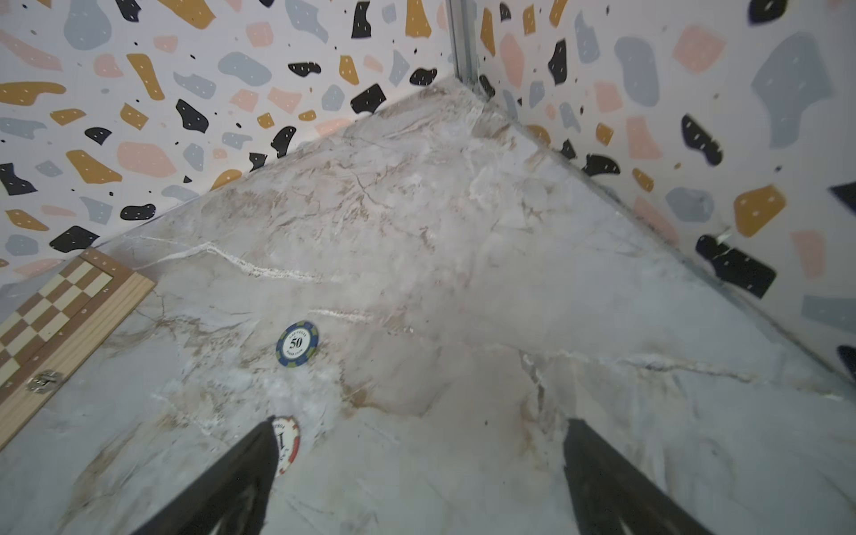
Q1. Estimate the left/right move needed to align the gripper with the wooden folding chessboard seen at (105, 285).
A1. Left: 355 millimeters

Q2. From the fingertips, how far forward (along the gripper axis) is the wooden folding chessboard?
A2. Approx. 223 millimeters

